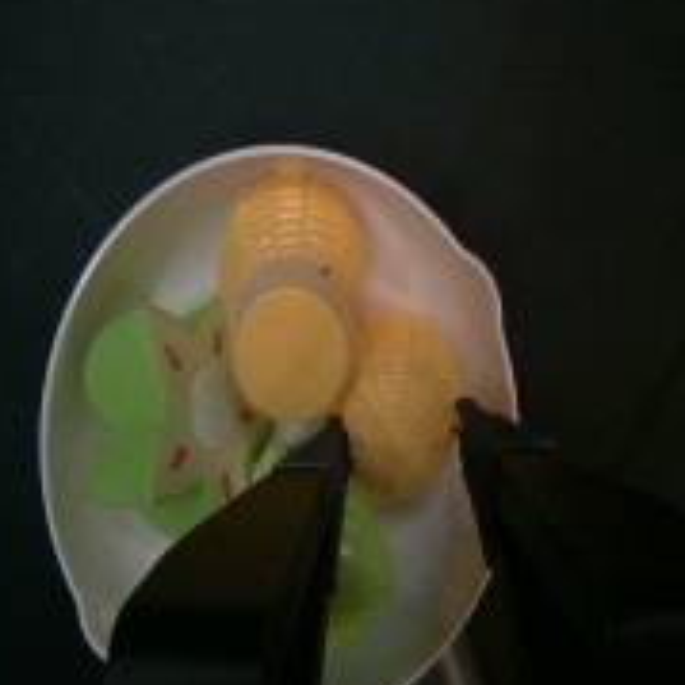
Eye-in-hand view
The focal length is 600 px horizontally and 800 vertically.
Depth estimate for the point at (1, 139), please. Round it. Roughly 16cm.
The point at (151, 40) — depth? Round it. 15cm or so.
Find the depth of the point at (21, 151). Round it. About 16cm.
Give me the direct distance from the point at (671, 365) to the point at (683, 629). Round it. approx 13cm
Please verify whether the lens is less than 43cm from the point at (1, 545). Yes.
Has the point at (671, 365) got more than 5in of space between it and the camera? Yes.
